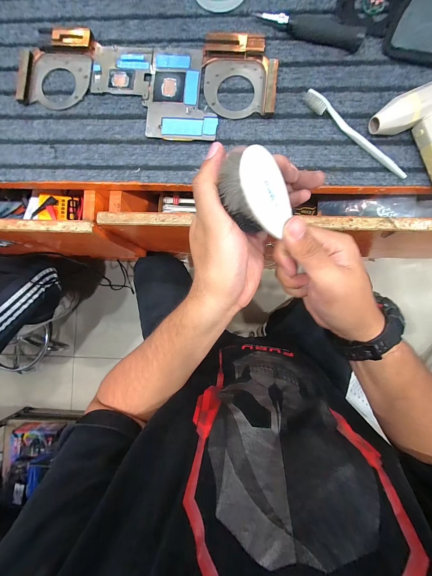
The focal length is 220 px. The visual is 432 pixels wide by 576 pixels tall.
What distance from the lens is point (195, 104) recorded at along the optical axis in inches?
11.57

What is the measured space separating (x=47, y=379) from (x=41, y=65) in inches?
51.59

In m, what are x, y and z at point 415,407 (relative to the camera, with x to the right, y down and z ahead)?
(0.206, 0.124, 0.227)

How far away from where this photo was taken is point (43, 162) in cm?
30.7

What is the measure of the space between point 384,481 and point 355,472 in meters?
0.026

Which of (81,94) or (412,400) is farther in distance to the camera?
(81,94)

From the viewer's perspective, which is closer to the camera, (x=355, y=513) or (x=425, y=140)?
(x=355, y=513)

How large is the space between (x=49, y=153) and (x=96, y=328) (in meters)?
0.953

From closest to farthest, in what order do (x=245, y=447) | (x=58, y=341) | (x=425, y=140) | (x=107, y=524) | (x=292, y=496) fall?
(x=107, y=524) < (x=292, y=496) < (x=245, y=447) < (x=425, y=140) < (x=58, y=341)

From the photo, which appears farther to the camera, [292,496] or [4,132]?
[4,132]

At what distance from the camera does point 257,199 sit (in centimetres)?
14.9

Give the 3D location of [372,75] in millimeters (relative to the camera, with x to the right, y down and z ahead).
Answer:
(204, -276, 286)

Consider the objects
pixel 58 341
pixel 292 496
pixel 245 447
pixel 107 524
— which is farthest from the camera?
pixel 58 341

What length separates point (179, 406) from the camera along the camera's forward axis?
0.265 m

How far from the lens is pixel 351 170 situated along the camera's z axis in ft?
0.949

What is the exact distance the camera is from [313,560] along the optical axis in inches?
5.64

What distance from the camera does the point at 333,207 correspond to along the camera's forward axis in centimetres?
37.6

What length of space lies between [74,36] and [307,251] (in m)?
0.435

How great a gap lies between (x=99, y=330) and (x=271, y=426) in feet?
3.512

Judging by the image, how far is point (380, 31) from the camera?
287 millimetres

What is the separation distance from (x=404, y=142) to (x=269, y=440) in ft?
1.312

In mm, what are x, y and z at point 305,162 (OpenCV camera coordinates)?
(118, -166, 291)

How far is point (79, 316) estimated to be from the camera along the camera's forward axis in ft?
3.628
